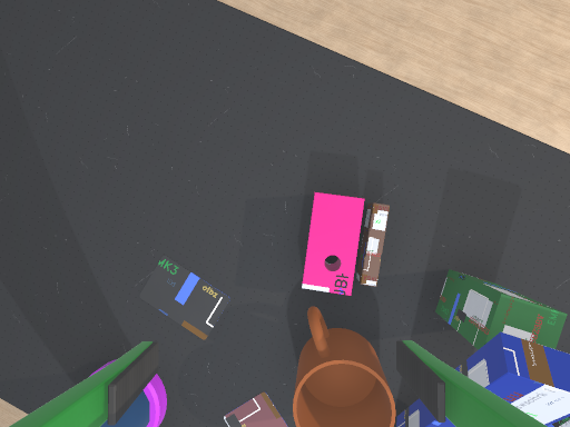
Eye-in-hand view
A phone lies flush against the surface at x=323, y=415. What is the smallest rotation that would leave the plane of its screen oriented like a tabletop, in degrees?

90°.

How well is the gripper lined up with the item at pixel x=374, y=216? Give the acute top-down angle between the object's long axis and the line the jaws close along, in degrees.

81°.

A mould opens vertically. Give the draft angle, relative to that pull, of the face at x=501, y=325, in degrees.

90°.

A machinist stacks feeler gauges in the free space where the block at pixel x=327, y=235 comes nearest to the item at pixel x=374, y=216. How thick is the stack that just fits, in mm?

8 millimetres.

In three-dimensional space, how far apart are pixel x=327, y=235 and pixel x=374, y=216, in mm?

46 millimetres.

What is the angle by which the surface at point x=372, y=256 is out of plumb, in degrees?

89°.

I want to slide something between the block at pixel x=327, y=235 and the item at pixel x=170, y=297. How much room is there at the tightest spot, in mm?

81 millimetres.

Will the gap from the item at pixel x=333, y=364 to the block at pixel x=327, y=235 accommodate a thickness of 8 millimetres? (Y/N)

Y.

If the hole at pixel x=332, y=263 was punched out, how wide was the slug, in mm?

15 millimetres.

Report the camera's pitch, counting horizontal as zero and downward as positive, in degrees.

84°.

